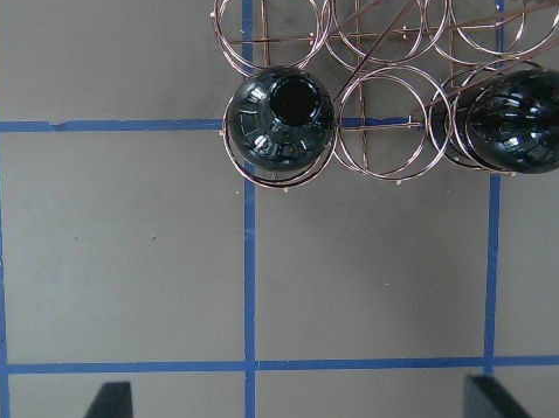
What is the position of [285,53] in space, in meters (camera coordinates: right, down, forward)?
(0.006, -0.149, 0.510)

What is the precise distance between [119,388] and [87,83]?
0.424 m

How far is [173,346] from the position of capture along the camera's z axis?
539mm

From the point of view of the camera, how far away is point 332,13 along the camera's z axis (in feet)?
1.555

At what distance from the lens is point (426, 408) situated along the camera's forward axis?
56.1 cm

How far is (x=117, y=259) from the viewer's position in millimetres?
525

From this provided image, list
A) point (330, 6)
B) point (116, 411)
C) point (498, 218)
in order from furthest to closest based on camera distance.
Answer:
point (498, 218)
point (330, 6)
point (116, 411)

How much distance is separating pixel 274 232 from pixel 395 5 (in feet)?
0.809

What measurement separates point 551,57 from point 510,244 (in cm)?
18.5

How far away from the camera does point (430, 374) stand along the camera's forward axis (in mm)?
557

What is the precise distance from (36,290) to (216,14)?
316mm

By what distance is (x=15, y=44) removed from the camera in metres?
0.493

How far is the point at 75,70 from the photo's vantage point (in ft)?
1.639

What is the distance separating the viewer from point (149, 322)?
535 mm

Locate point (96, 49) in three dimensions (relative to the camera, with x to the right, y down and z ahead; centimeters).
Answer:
(-17.3, -15.1, 49.8)

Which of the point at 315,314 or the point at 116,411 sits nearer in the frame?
the point at 116,411

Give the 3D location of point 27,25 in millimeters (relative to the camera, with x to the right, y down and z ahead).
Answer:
(-237, -173, 492)

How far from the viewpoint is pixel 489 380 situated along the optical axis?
0.475ft

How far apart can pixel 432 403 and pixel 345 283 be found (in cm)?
15.3

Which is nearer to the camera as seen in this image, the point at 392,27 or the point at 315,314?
the point at 392,27

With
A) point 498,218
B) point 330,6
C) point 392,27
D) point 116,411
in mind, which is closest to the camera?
point 116,411

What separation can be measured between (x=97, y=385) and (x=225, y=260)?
7.08 inches
